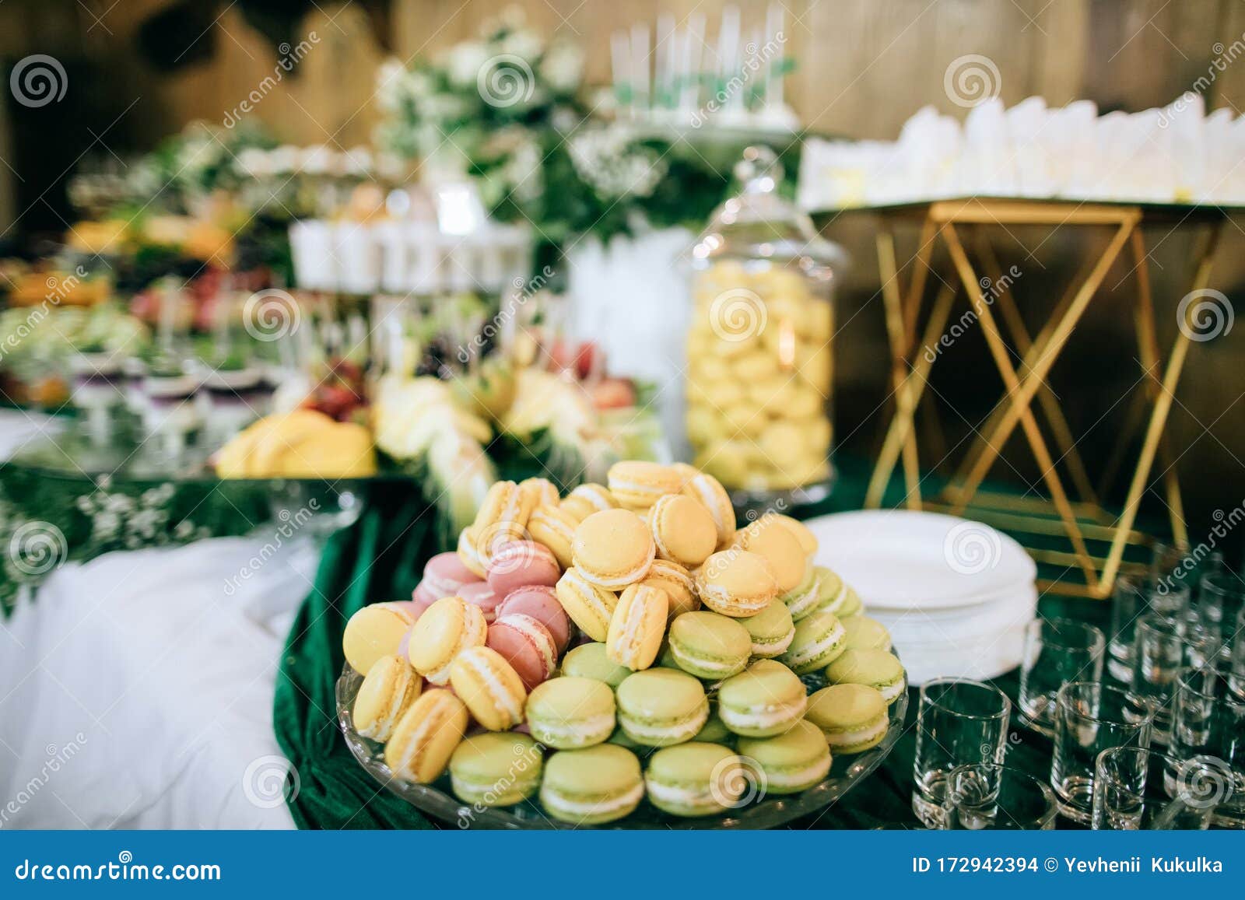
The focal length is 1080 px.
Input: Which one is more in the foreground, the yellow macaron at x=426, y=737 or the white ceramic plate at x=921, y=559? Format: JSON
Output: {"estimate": "yellow macaron"}
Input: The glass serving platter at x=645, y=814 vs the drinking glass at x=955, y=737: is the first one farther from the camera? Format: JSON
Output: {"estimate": false}
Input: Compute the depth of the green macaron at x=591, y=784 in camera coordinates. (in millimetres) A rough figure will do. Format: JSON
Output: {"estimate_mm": 464}
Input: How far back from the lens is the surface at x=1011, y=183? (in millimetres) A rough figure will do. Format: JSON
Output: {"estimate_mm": 796}
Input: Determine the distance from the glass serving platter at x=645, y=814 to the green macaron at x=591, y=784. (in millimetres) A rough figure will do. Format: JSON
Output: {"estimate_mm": 36}
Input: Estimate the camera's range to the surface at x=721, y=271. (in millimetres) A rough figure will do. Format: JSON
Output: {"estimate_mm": 999}
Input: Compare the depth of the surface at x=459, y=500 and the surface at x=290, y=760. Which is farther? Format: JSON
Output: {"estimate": "surface at x=459, y=500"}
